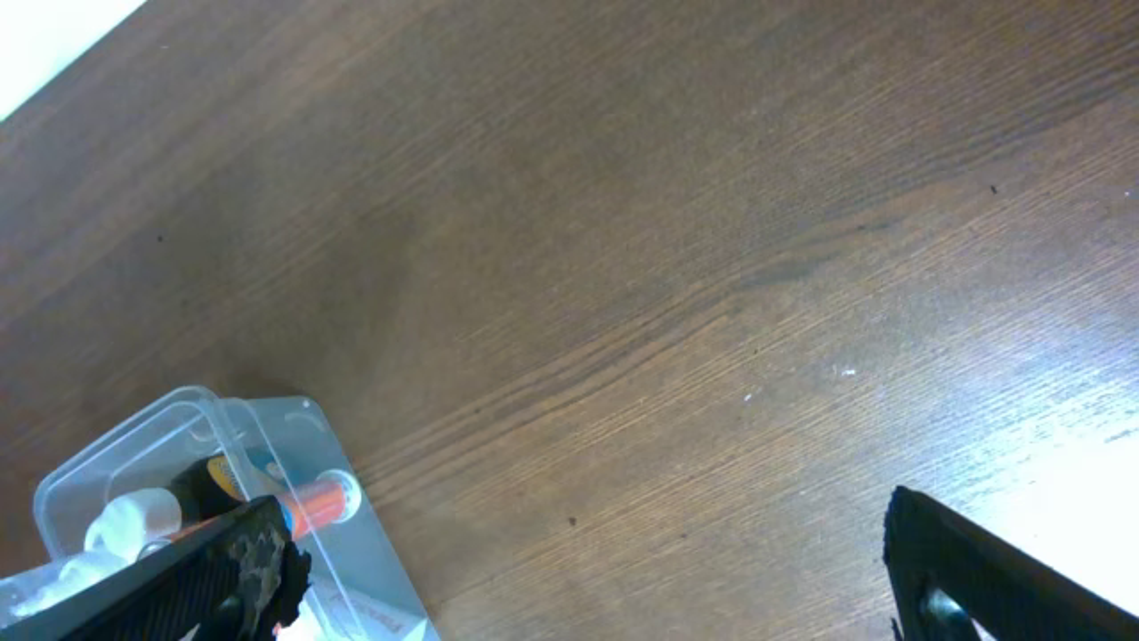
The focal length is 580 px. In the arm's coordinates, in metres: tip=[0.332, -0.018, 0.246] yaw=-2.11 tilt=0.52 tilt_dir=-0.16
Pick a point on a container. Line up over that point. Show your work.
Container: pixel (196, 426)
Where the gripper would land: (655, 397)
Offset right in the image ≈ -0.245 m
Offset up in the image ≈ -0.015 m
Image right, in the arm's axes = (cos(yaw), sin(yaw)) = (cos(-2.11), sin(-2.11)) = (-0.513, -0.858)
Image up, in the arm's axes = (-sin(yaw), cos(yaw)) = (0.858, -0.513)
Move = offset right × image right + offset up × image up = -0.245 × (-0.513, -0.858) + (-0.015) × (0.858, -0.513) = (0.113, 0.218) m
Target = tip + move = (0.332, -0.018) + (0.113, 0.218) = (0.445, 0.200) m
Length of the move = √(0.113² + 0.218²) = 0.246 m
Lined up before moving (within 0.02 m)? 0.246 ≥ 0.02, so no
